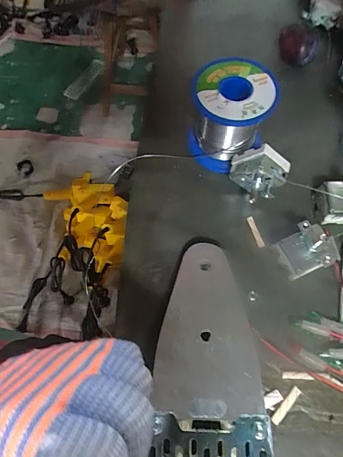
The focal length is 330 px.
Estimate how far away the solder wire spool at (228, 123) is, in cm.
27.4
